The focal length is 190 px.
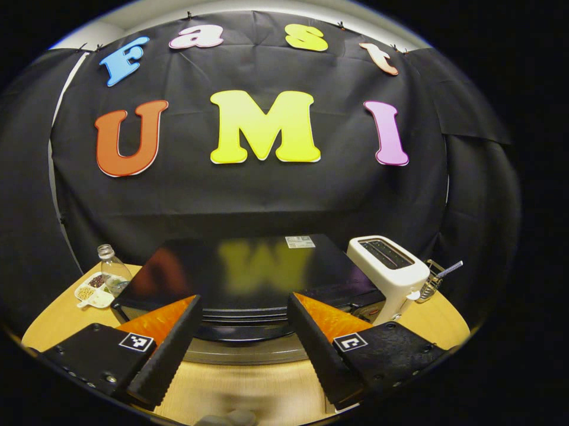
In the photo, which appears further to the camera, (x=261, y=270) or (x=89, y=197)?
(x=89, y=197)

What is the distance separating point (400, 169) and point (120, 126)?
101.6 cm

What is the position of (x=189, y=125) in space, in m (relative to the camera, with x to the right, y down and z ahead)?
(-0.265, -0.300, 0.452)

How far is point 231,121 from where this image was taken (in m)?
0.483

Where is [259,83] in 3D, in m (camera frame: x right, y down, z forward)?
(-0.052, -0.476, 0.469)

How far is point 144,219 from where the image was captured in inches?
18.49

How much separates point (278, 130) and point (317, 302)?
1.761 feet

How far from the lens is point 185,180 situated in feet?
1.590

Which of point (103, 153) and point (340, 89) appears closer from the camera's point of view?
point (103, 153)

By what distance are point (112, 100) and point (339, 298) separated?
0.861 m

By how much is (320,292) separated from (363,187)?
1.699 ft

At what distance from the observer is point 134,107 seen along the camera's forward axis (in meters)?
0.374

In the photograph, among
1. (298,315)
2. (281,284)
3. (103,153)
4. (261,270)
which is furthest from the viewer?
(103,153)

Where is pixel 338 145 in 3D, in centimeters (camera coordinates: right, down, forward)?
(18.3, -24.7, 56.6)

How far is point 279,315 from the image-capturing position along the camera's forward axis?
15.3 centimetres

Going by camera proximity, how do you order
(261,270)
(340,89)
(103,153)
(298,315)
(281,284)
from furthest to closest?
(340,89)
(103,153)
(261,270)
(281,284)
(298,315)

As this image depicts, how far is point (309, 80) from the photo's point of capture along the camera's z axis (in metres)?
0.502

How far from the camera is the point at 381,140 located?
1.888 feet

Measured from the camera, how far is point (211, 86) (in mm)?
434

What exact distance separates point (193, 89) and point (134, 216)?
50.7 cm

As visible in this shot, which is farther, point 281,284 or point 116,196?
point 116,196

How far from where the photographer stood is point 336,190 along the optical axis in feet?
1.930

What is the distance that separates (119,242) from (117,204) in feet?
0.514
